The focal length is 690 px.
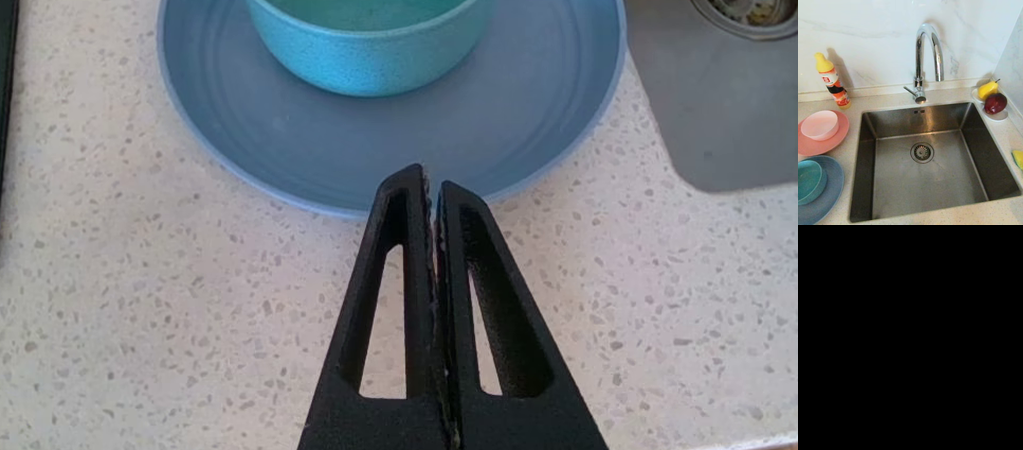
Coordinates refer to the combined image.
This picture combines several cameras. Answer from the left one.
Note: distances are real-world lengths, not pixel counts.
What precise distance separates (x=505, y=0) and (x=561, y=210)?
0.311 ft

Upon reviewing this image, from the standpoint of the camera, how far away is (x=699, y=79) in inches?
12.57

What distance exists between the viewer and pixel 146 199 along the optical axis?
0.28 metres

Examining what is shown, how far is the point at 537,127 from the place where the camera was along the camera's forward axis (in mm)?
275

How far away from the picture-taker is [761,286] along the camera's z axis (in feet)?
0.92

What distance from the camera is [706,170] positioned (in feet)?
0.98

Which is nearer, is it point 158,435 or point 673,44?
point 158,435

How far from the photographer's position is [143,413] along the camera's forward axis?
0.825 ft

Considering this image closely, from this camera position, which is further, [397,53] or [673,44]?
[673,44]

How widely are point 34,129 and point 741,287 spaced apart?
0.30 m

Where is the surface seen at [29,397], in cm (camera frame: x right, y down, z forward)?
(-14.0, 6.5, 25.1)

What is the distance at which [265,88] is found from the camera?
0.930ft

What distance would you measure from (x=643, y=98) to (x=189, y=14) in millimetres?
202

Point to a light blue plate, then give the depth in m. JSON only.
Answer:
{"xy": [527, 118], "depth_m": 0.278}

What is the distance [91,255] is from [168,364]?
0.188 ft

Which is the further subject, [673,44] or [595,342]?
[673,44]

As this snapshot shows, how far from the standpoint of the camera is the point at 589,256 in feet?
0.92

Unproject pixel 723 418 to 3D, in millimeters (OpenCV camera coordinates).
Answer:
(119, 71, 259)
